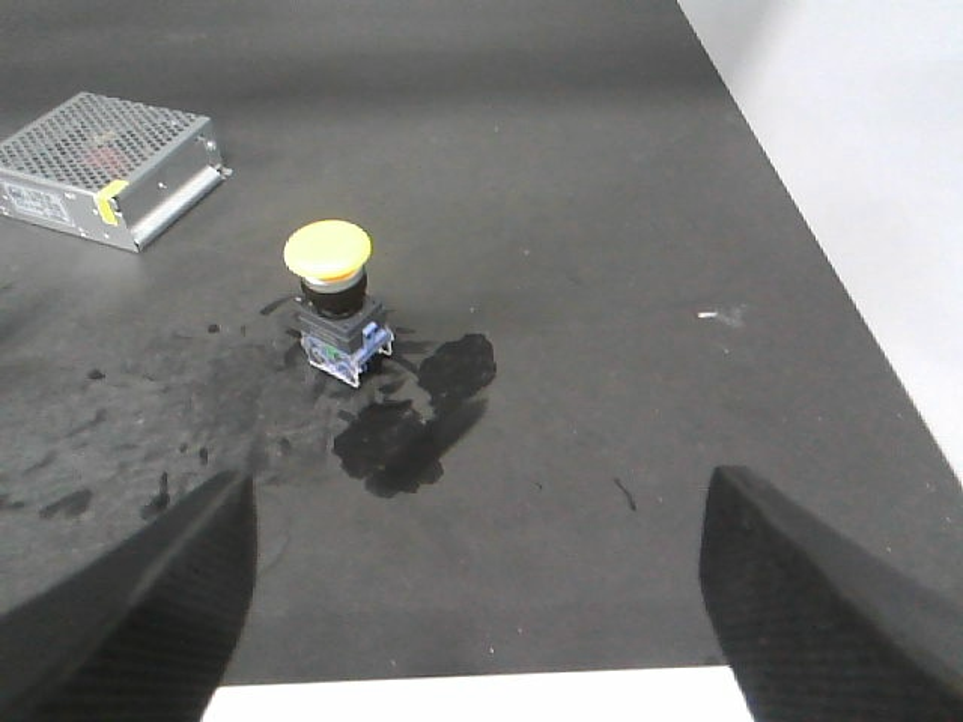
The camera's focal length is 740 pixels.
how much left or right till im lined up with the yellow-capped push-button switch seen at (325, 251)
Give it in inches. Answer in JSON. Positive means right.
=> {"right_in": -2.6}
